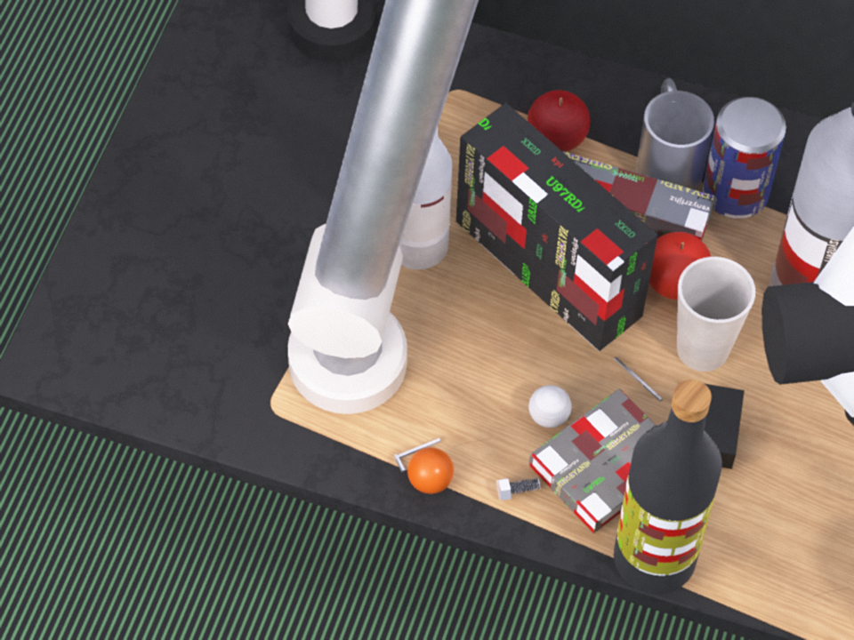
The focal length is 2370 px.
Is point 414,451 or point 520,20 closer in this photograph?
point 414,451

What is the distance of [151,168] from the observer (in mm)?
2370

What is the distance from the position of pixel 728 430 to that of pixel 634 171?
12.58 inches

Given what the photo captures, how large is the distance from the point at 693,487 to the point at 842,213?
1.029ft

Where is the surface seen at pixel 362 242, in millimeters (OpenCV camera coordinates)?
(-55, -66, 2006)

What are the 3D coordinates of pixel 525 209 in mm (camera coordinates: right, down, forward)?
(91, -103, 2204)

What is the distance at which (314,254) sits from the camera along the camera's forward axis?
212.8 cm

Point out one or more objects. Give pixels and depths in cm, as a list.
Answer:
- box (553, 226): 218.0 cm
- ball (550, 406): 219.5 cm

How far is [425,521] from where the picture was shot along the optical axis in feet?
7.135

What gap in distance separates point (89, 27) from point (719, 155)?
128.6cm

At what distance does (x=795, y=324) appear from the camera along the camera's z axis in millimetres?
1775

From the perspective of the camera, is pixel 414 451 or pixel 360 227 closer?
pixel 360 227

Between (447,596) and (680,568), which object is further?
(447,596)

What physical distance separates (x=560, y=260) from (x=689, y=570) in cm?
31.4

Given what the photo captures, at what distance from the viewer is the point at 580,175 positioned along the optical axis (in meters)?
2.196

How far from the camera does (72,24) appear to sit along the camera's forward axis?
329.5cm

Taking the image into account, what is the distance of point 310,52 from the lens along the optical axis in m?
2.435

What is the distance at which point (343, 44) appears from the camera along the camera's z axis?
241.7 centimetres
